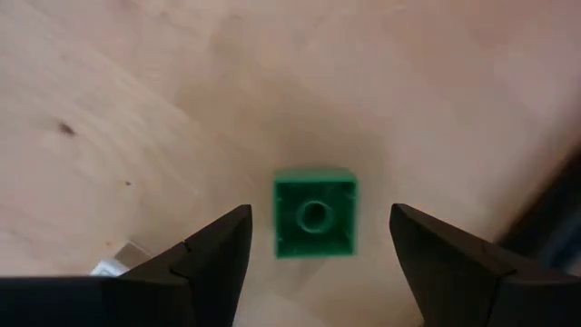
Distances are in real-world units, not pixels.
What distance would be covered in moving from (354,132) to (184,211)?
0.277ft

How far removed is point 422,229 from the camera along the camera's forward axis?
0.272 ft

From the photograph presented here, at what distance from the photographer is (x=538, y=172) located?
0.143 meters

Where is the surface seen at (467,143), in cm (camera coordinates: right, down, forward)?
(8.2, -1.0, 13.7)

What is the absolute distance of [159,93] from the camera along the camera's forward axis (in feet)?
0.400

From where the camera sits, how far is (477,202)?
144mm

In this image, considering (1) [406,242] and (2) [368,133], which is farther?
(2) [368,133]

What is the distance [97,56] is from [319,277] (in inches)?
5.41

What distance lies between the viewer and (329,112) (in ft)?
0.424

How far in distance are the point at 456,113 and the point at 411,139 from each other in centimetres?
2.3

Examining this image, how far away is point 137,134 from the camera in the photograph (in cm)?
12.4

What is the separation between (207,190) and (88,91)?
0.063m

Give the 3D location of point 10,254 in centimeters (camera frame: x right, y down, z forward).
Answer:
(-12.6, 4.0, 13.0)

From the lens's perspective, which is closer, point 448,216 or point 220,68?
point 220,68

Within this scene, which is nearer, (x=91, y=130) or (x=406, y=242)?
(x=406, y=242)

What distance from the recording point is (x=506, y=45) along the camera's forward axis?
0.130 m

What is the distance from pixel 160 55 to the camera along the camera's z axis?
0.119 m
